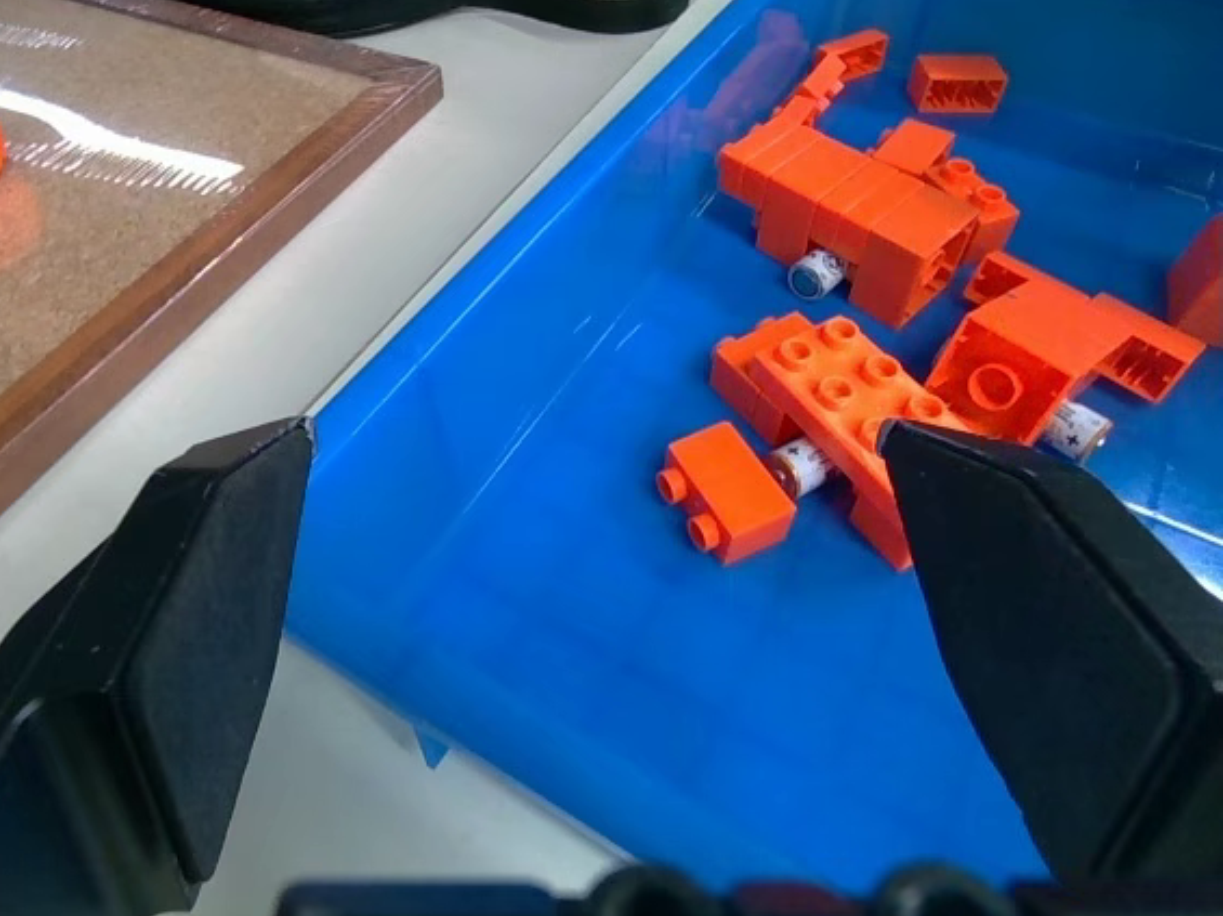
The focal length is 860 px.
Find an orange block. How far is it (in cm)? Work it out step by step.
Pixel: (739, 509)
Edges: (686, 437), (761, 548)
Size in pixels = √((761 - 686)² + (548 - 437)²) = 134 px
True size ≈ 3.1 cm
Distance = focal length · true size / size in pixels = 860 · 3.1 / 134 = 19.9 cm
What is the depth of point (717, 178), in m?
0.288
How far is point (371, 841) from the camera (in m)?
0.165
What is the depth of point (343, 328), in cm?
25.8
